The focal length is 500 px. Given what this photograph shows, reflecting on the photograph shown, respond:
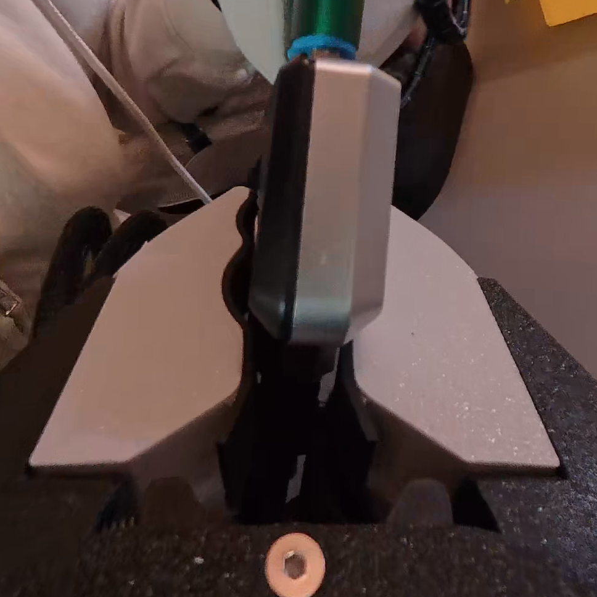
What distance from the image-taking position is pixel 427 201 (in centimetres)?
23.4

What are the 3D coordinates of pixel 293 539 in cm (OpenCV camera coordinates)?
(0.0, 2.5, 5.8)

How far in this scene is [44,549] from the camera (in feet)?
0.20

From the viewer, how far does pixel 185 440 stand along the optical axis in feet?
0.23

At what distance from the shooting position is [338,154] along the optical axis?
2.51 inches

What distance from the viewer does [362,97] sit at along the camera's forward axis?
0.207 feet

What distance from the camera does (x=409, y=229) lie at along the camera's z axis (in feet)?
0.35

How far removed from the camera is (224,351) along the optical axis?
81mm

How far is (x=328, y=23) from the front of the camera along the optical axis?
7.1cm

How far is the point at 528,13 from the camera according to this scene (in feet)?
0.98
